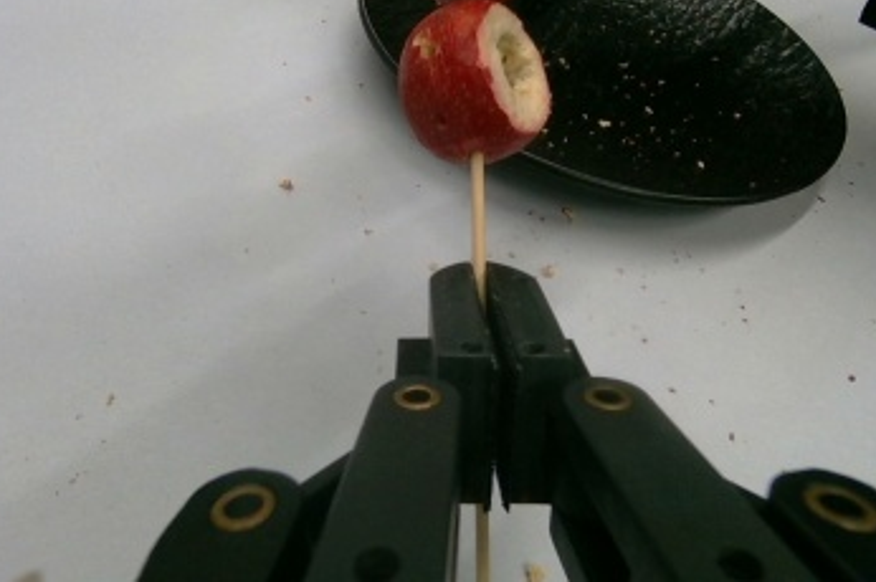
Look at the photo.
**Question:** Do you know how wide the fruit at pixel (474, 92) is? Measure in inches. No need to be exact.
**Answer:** 1

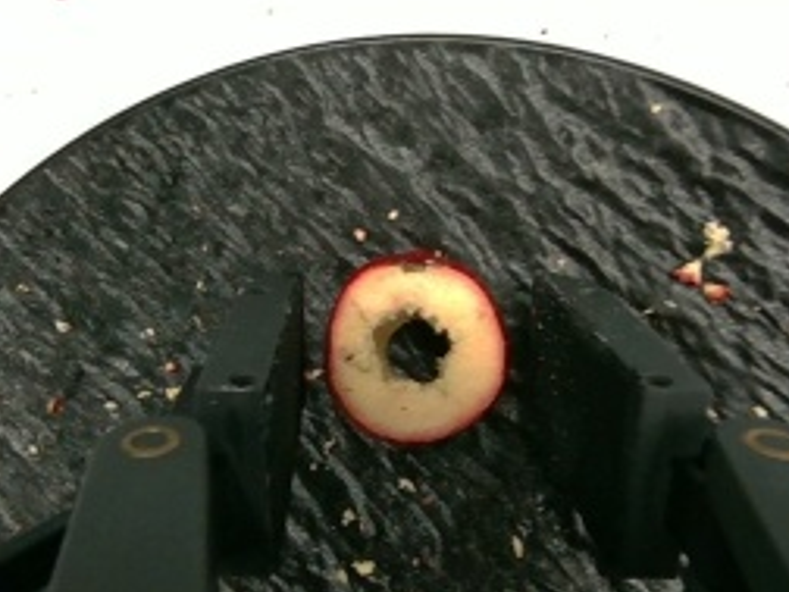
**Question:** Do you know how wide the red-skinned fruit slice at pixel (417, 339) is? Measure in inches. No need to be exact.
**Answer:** 1

